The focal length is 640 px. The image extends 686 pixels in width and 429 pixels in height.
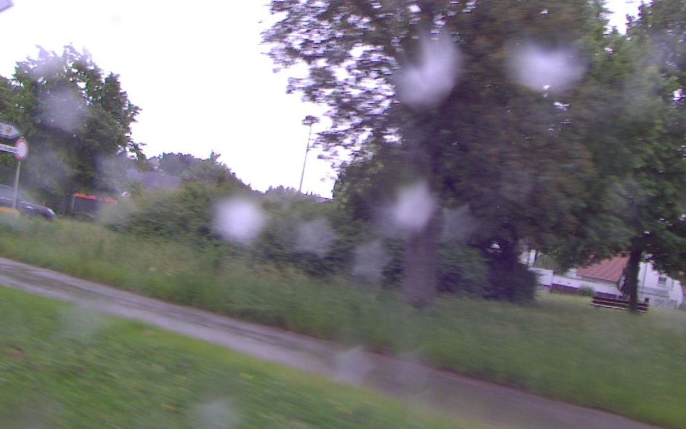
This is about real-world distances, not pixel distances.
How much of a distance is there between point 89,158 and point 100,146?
20.2ft

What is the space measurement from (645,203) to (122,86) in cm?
2844

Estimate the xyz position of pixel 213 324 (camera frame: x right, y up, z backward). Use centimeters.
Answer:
(-156, -130, -788)

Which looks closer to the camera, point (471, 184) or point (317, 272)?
point (471, 184)

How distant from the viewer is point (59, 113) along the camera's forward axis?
33832 millimetres

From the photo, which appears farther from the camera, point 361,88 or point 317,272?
point 317,272

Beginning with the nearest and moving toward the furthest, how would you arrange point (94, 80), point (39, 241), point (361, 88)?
point (361, 88)
point (39, 241)
point (94, 80)

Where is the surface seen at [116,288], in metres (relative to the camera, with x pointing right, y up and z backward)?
(-3.57, -1.13, -10.33)

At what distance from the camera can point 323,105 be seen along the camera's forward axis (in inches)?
375

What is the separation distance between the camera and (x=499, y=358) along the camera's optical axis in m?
6.89

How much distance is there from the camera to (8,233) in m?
13.9

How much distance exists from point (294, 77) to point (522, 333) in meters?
4.80

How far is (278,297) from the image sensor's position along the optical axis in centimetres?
896

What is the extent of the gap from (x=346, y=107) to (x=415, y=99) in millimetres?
1550

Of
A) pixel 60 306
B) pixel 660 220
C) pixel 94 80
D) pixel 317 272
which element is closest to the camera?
pixel 60 306

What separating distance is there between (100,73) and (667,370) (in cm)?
3517

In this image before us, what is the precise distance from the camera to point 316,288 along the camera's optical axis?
458 inches

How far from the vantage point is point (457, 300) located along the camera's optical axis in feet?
36.1

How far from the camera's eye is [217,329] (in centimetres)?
918

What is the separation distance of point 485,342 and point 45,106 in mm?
31358

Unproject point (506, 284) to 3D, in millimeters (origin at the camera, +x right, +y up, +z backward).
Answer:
(4093, -1681, -15566)

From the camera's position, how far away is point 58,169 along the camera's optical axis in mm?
33978

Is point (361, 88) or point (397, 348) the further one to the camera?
point (361, 88)
